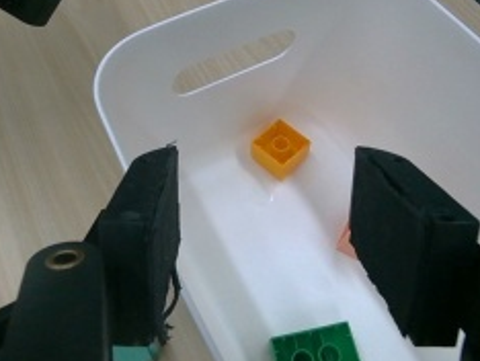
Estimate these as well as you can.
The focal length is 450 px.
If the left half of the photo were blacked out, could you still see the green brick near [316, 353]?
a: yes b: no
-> a
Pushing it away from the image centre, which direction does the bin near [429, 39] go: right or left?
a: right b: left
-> a
